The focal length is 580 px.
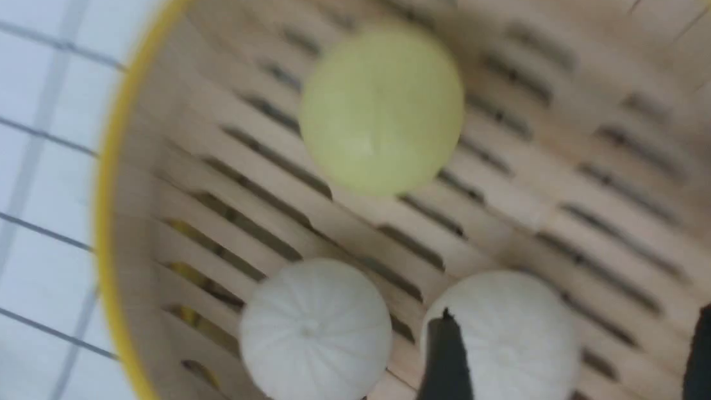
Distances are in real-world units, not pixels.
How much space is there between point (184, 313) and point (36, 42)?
0.537 feet

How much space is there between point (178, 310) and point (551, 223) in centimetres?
13.9

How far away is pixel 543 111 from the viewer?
198mm

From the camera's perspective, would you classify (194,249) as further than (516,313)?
Yes

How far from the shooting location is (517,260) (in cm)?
20.0

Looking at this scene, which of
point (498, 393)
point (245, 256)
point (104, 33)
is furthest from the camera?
point (104, 33)

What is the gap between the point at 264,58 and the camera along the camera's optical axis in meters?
0.216

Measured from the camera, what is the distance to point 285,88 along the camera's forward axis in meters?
0.215

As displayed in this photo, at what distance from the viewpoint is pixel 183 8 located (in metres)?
0.194

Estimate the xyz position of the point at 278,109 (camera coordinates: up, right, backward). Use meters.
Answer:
(0.034, -0.029, -0.219)

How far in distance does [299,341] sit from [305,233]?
47 millimetres

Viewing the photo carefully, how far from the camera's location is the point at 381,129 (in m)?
0.176

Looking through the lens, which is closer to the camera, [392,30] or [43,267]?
[392,30]

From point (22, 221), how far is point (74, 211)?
0.030m

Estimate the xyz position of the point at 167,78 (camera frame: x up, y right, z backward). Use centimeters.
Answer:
(4.3, -6.7, -20.8)

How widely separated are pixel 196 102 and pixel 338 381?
11.6 centimetres

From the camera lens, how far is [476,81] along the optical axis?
20.3 centimetres

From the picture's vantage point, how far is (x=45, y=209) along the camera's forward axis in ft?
0.922

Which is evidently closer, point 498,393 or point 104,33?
point 498,393

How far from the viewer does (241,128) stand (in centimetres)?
21.9

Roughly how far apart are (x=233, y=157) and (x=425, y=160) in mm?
78

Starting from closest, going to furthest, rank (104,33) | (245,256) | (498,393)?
(498,393), (245,256), (104,33)

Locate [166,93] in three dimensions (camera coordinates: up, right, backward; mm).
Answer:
(38, -69, -212)
